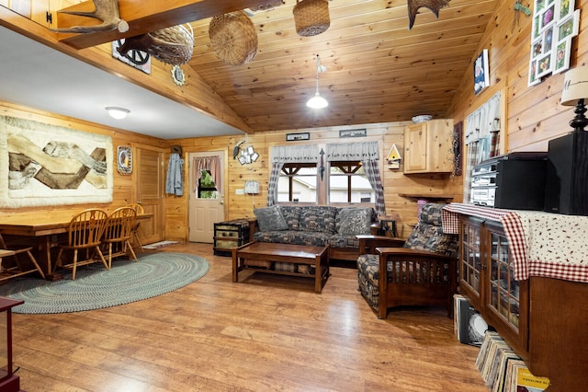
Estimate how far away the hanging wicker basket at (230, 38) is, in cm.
154.9
